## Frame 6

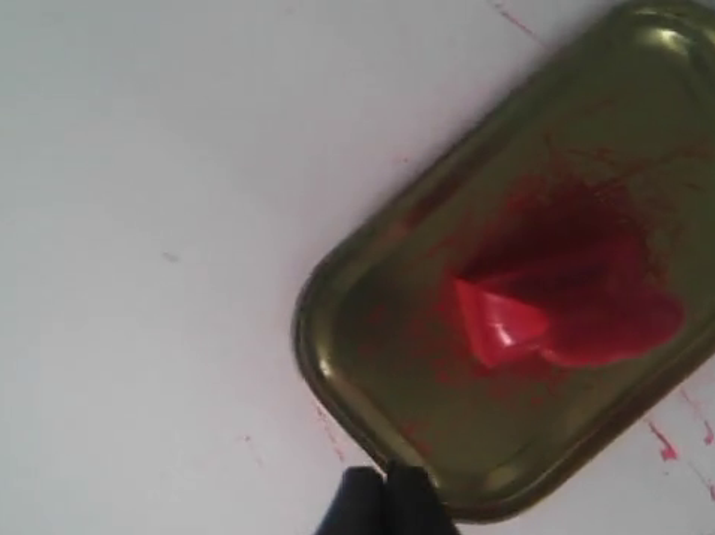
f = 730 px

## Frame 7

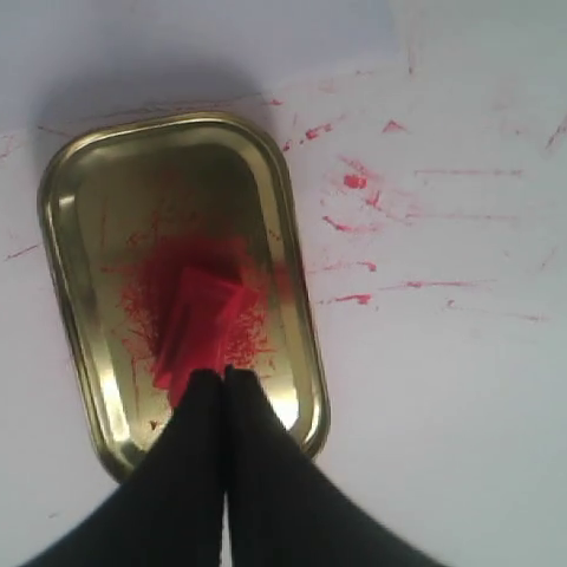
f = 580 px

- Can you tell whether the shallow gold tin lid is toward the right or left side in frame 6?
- right
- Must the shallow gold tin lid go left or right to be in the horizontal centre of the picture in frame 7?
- right
